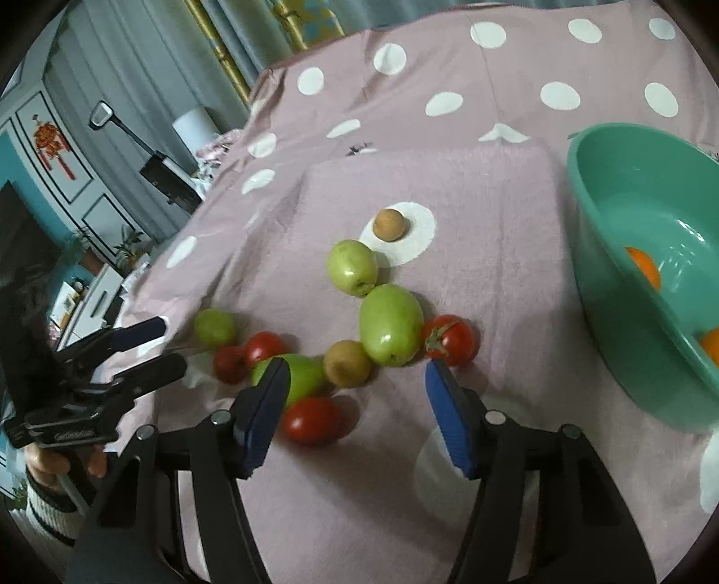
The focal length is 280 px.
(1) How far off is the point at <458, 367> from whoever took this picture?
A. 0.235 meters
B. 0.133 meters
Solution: B. 0.133 meters
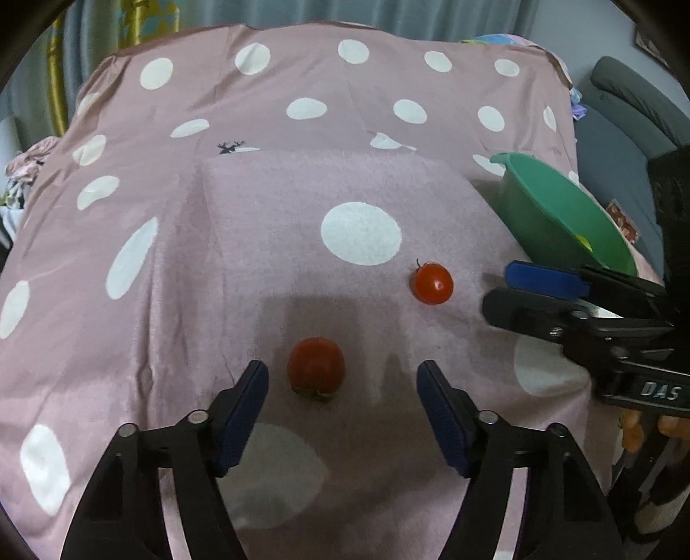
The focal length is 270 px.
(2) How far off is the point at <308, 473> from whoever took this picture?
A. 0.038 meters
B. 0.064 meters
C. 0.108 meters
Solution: C. 0.108 meters
